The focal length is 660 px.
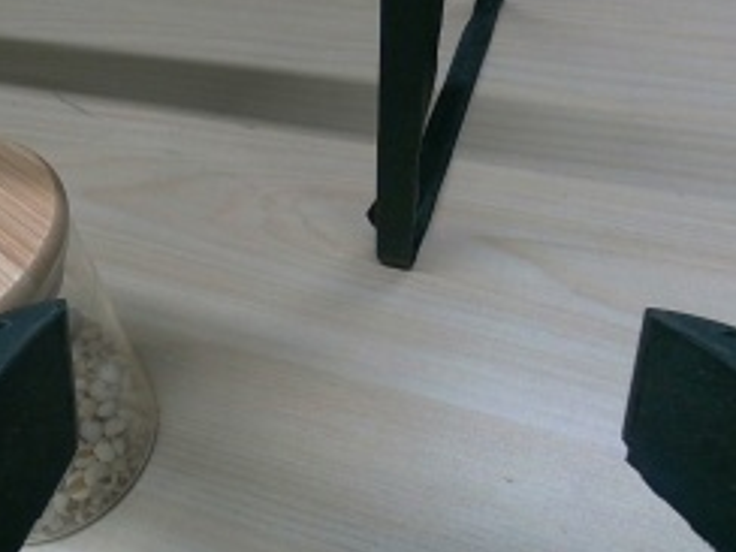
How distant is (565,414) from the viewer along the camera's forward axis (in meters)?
0.194

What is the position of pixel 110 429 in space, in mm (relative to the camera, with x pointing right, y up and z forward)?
(-68, -40, 164)

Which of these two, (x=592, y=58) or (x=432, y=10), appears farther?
(x=592, y=58)

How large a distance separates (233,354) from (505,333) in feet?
0.281

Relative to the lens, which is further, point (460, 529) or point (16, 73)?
point (16, 73)

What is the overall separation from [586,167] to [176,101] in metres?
0.180

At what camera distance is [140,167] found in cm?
26.6

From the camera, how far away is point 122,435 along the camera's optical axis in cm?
16.5

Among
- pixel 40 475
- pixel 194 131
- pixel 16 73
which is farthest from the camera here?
pixel 16 73

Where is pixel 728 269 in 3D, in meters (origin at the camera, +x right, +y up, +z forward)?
(0.117, 0.002, 0.231)

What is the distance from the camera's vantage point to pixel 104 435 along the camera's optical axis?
0.163 meters

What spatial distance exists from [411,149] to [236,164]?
0.104 meters

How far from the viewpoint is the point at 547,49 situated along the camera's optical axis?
323 millimetres

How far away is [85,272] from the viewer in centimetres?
14.1

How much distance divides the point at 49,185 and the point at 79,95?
7.95 inches

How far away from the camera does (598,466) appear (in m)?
0.184

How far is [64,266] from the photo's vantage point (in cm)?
12.7

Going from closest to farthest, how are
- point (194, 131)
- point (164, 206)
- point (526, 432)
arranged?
point (526, 432) < point (164, 206) < point (194, 131)

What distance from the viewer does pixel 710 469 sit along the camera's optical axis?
0.085 m

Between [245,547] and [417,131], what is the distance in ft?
0.393

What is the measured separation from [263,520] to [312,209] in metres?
0.120

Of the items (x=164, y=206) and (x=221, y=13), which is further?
(x=221, y=13)

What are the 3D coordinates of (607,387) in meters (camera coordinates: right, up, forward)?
(0.069, -0.033, 0.200)
